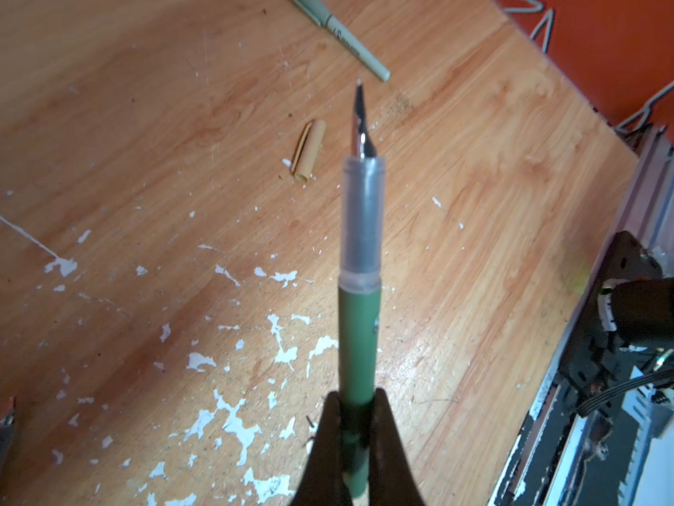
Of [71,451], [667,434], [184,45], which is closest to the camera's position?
[71,451]

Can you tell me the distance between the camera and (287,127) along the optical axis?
0.851ft

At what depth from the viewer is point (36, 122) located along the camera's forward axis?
0.216 m

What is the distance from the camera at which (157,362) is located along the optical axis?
0.202 m

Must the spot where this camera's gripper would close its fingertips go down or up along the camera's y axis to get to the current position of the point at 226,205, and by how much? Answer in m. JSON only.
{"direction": "up", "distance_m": 0.084}

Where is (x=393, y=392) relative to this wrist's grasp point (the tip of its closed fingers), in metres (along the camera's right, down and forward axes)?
(0.042, 0.058, 0.137)

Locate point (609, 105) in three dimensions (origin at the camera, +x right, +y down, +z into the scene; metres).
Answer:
(0.438, -0.221, 0.424)

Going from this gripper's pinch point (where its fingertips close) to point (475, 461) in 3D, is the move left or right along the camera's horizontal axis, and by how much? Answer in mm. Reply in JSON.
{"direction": "right", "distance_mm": 112}

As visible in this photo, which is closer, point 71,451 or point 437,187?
point 71,451

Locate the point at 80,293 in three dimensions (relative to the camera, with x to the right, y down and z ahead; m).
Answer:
(-0.171, 0.025, 0.201)

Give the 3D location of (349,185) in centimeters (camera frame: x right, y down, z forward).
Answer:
(0.3, -1.5, 6.5)

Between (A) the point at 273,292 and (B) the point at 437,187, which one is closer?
(A) the point at 273,292

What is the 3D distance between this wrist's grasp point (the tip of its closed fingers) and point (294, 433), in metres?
0.141

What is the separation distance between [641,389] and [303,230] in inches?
15.52

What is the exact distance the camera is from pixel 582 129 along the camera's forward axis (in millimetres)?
357

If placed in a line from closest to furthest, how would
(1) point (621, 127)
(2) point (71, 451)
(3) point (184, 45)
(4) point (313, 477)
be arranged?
(4) point (313, 477), (2) point (71, 451), (3) point (184, 45), (1) point (621, 127)

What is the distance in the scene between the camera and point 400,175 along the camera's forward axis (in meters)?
0.277

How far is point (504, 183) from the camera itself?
12.03 inches

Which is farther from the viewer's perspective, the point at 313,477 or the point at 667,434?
the point at 667,434

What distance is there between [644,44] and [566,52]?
90mm

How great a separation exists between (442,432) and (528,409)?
0.092m

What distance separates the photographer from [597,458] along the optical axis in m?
0.262

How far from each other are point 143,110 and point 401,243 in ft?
0.784

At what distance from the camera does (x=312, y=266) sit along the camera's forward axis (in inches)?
9.40

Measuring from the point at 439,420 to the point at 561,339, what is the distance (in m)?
0.158

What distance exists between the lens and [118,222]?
214 millimetres

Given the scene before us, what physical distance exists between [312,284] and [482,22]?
0.393m
